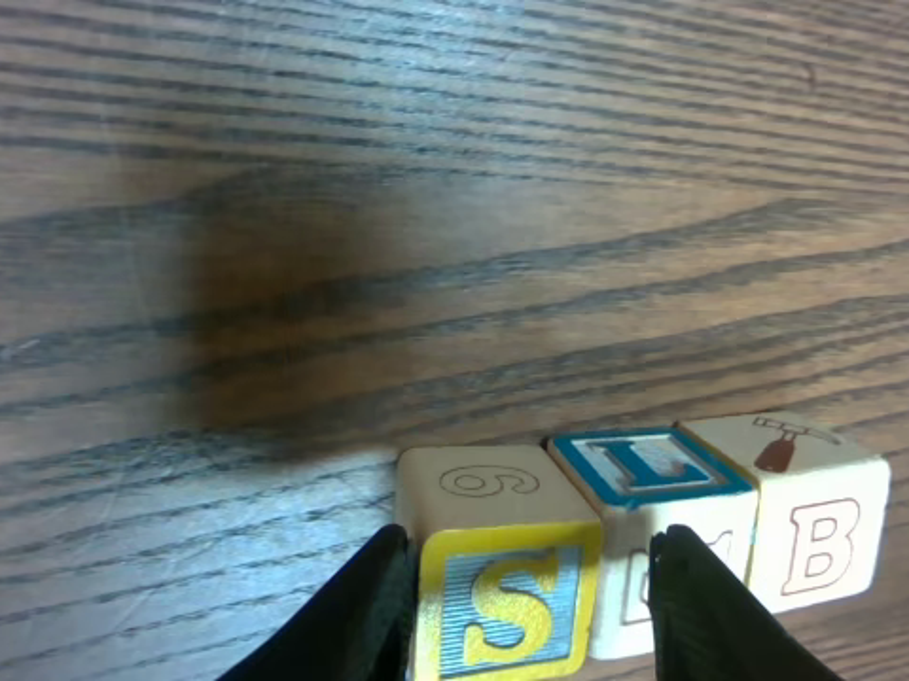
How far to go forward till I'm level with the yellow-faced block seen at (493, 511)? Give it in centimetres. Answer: about 0.6 cm
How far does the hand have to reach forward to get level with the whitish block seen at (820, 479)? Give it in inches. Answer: about 0.8 in
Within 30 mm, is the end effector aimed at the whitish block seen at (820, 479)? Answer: nope
